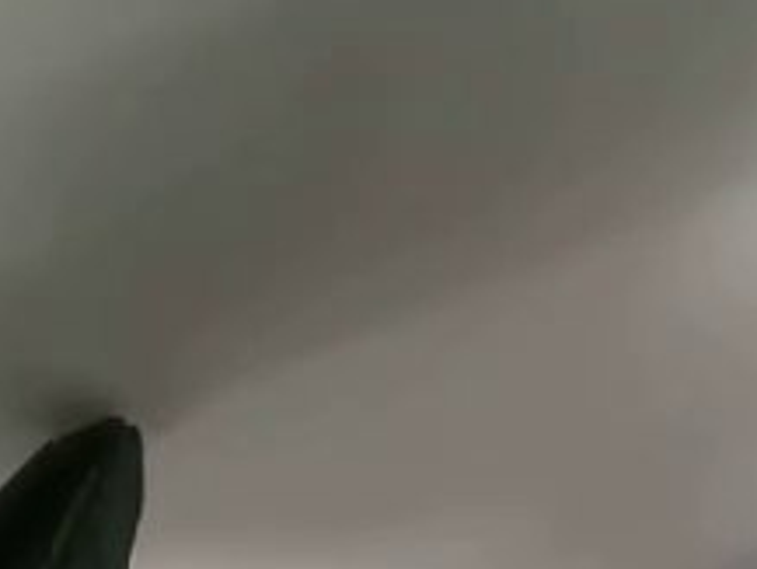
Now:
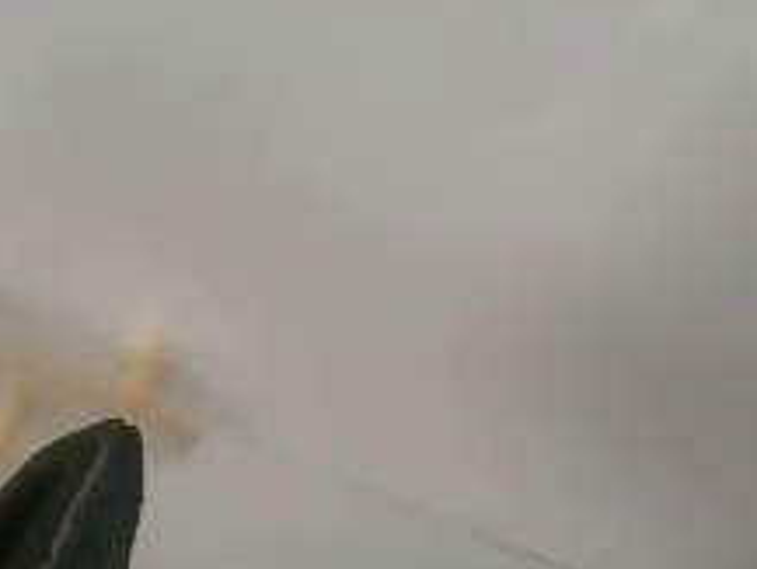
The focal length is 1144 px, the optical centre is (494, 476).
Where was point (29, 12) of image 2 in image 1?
out of view
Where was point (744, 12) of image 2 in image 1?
out of view
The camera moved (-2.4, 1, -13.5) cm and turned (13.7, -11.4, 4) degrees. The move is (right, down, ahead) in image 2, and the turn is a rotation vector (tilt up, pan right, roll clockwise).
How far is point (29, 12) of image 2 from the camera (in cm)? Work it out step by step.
In image 1: out of view, so can't triangulate
Depth ≈ 25.4 cm
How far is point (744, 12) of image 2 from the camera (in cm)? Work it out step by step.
In image 1: out of view, so can't triangulate
Depth ≈ 25.6 cm
